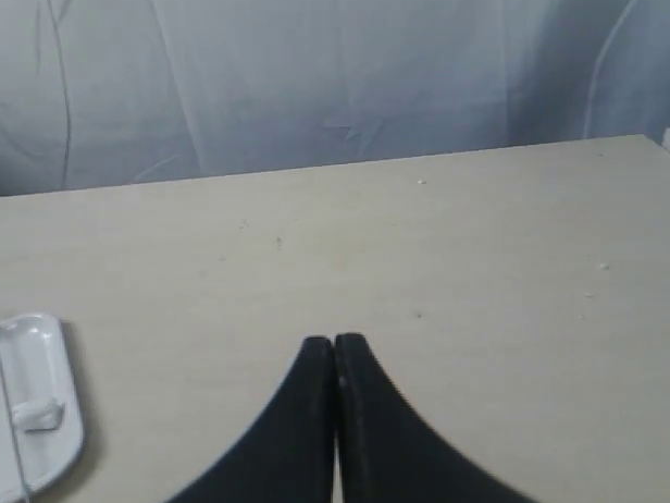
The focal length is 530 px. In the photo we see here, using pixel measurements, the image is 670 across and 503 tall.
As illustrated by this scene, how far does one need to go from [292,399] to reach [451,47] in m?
0.729

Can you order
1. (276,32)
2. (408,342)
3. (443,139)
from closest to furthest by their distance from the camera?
(408,342), (276,32), (443,139)

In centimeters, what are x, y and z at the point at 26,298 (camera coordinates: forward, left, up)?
(50.3, 28.7, -4.4)

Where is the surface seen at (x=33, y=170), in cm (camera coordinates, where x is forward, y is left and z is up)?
(88.1, 49.6, 13.4)

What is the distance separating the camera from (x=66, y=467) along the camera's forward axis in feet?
1.077

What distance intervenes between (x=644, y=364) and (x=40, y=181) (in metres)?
0.893

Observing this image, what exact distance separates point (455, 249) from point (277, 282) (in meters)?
0.165

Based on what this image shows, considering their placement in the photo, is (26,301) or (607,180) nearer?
(26,301)

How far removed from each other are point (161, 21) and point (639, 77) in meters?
0.664

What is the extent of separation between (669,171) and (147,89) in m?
0.688

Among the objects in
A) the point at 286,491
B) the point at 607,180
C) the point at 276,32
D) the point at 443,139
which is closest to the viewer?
the point at 286,491

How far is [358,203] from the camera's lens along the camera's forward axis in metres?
0.595

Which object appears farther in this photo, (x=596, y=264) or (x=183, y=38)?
(x=183, y=38)

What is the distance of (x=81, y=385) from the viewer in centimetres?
39.7

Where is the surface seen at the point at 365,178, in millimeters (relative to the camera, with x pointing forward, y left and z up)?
(648, -38, 89)

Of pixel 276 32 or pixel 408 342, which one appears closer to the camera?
pixel 408 342

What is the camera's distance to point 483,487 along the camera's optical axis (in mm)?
64

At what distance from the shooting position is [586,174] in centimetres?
59.1

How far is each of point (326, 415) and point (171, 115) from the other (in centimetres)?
80.1

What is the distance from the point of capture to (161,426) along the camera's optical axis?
357mm

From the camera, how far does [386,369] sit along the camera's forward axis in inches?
14.92

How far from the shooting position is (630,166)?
0.597 metres

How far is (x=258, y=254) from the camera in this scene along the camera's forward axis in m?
0.526
